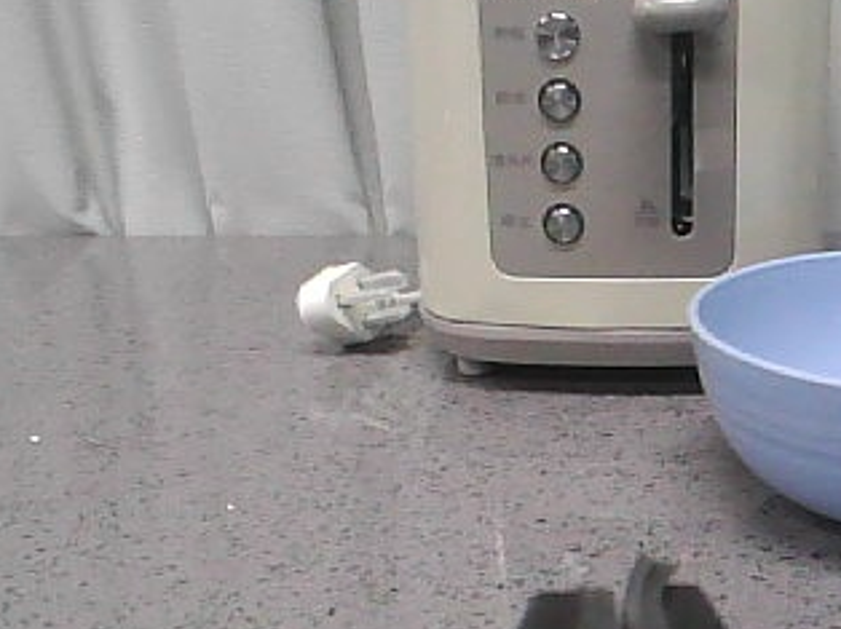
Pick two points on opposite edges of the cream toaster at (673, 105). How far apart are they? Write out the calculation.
Real span ≈ 13.7 cm
Edges: (413, 108), (825, 104)
Span in the image = √((825 − 413)² + (108 − 104)²) = 412 px
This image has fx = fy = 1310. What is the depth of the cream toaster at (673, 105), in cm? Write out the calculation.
Distance from the camera = focal length × real span ÷ span in the image = 1310 × 13.7 ÷ 412 = 43.6 cm
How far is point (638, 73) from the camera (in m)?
0.42
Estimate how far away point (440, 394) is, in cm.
46.5
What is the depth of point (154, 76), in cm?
68.7
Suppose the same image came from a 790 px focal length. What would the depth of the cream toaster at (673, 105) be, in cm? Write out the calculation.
Distance from the camera = focal length × real span ÷ span in the image = 790 × 13.7 ÷ 412 = 26.3 cm
